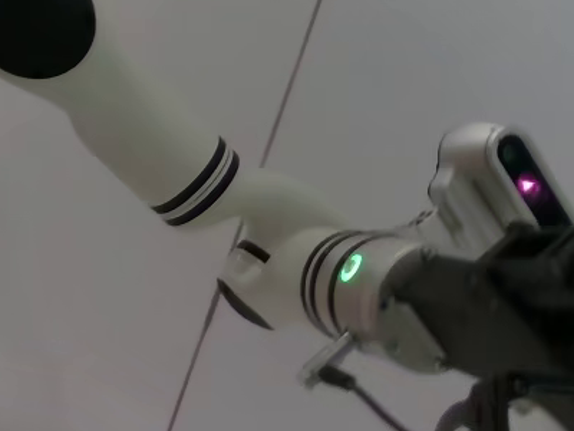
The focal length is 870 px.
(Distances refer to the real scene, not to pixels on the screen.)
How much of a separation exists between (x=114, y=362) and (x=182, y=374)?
5.6 centimetres

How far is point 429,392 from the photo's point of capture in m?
0.76

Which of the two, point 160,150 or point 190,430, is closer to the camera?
point 160,150

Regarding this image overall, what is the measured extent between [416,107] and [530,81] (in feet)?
0.33

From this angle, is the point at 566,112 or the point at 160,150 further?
the point at 566,112

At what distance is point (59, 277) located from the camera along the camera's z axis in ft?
2.21

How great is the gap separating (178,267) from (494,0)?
0.33m

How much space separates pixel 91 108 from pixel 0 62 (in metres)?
0.05

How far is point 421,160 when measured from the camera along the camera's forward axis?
28.62 inches

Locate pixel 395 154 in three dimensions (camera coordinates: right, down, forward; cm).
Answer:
(9.0, -5.0, 72.1)

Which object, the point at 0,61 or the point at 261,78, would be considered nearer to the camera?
the point at 0,61

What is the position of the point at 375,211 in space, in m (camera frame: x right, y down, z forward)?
(0.074, -0.003, 0.725)

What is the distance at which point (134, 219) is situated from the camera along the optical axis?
679 mm

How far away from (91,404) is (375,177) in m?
0.29

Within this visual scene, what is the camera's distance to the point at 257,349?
71.6 centimetres

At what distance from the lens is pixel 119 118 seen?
41.5 cm

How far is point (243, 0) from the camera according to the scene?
676 mm

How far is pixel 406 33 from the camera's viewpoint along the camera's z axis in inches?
27.77

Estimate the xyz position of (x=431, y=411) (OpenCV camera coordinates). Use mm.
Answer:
(126, 171, 761)

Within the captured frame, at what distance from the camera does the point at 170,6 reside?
2.184 ft

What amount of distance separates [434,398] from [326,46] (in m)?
0.32
